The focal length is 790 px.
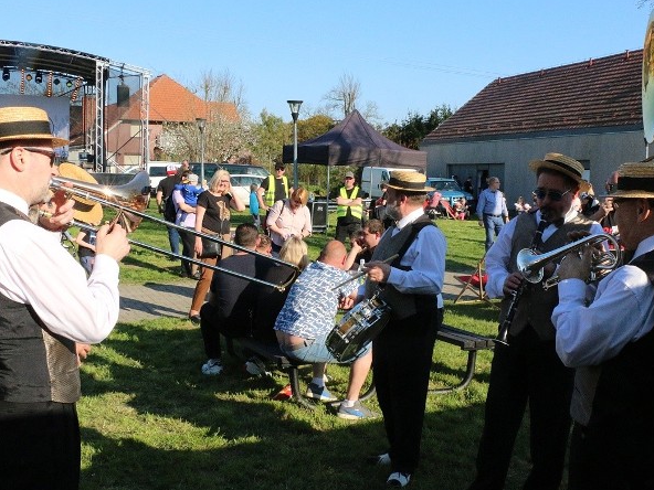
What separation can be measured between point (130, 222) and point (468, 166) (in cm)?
2928

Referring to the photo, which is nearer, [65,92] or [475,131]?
[65,92]

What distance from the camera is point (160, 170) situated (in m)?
29.6

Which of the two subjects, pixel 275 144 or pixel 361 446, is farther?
pixel 275 144

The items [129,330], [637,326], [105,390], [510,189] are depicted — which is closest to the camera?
[637,326]

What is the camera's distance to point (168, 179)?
1534 centimetres

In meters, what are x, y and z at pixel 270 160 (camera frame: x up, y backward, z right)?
(4.86, -45.51, -3.26)

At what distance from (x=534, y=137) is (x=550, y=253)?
2607cm

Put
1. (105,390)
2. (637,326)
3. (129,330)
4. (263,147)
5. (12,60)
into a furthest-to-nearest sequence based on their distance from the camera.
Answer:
1. (263,147)
2. (12,60)
3. (129,330)
4. (105,390)
5. (637,326)

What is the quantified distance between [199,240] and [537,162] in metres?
7.30

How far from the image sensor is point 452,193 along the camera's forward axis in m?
28.5

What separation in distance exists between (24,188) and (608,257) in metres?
2.12

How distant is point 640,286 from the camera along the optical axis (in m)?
2.53

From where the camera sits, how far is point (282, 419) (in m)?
5.85

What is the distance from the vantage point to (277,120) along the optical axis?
48.0 m

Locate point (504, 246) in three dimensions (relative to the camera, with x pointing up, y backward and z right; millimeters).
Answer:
(-9, -4376, 982)

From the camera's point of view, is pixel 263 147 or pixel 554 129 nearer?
pixel 554 129

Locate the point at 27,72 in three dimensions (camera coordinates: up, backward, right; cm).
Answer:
(540, -2484, -936)

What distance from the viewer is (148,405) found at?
6121mm

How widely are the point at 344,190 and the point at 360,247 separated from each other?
7.33 metres

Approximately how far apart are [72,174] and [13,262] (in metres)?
2.21

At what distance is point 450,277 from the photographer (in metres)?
13.2

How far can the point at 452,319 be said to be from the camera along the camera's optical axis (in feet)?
31.1
